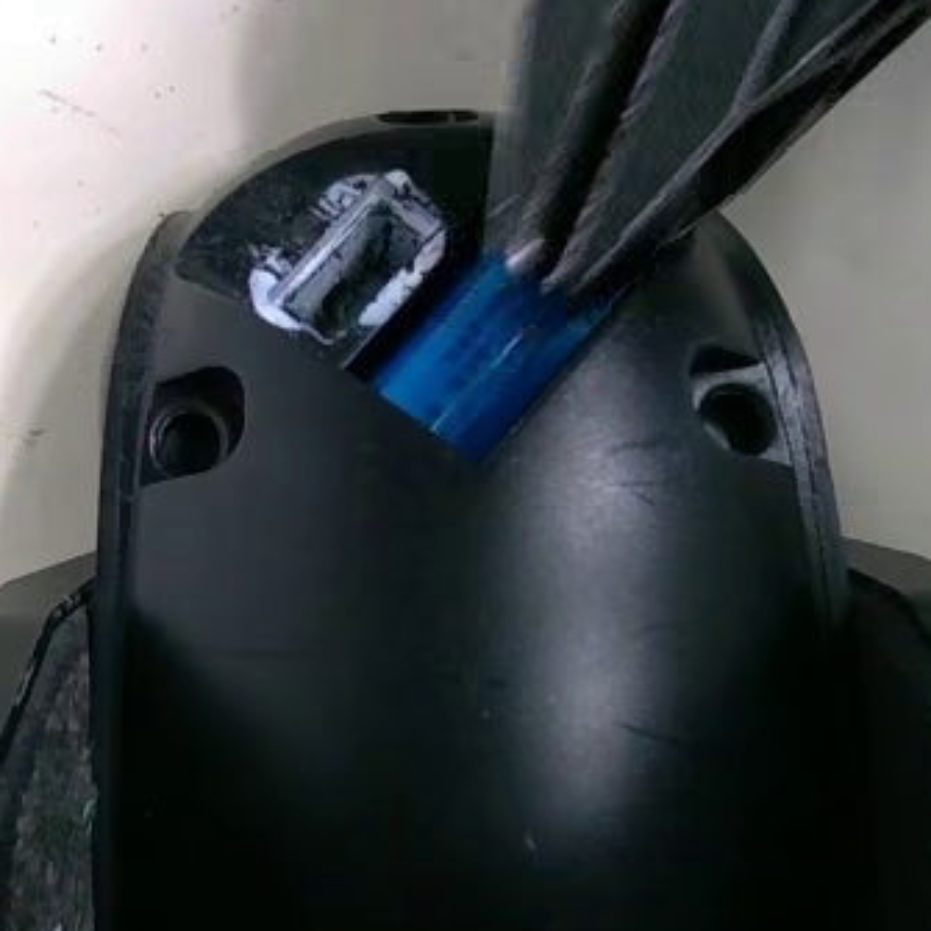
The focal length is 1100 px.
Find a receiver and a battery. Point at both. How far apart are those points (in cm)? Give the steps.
Receiver: pixel (351, 259), depth: about 8.6 cm
Battery: pixel (482, 345), depth: about 8.2 cm
Difference in the image plane: about 1.2 cm
Depth difference = 8.6 - 8.2 = 0.4 cm
Total distance = sqrt(difference in the image plane^2 + depth difference^2) = sqrt(1.2^2 + 0.4^2) = 1.3 cm
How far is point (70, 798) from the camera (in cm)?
7.4
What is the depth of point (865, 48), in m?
0.073
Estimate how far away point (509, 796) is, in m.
0.076
